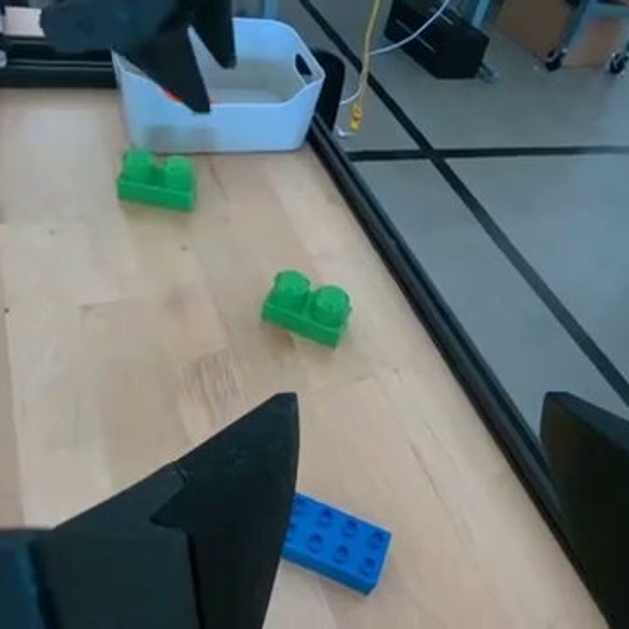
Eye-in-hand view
Prompt: Question for the scene: gripper goes 620 millimetres ahead in its facing direction — is the green block located at column 311, row 311 still beyond it? Write 1 for yes and 0 for no.
Response: 0

Prompt: The blue studded plastic brick located at column 338, row 544 — depth?
Response: 315 millimetres

Prompt: For the blue studded plastic brick located at column 338, row 544, what's the left/right correction for the gripper?
Response: Left by 27 millimetres

Prompt: How far do I shift left or right to line up with the green block located at column 311, row 311?
Response: Left by 52 millimetres

Prompt: wrist camera: gripper needs up or down to point at the blue studded plastic brick located at column 338, row 544?
Response: Down

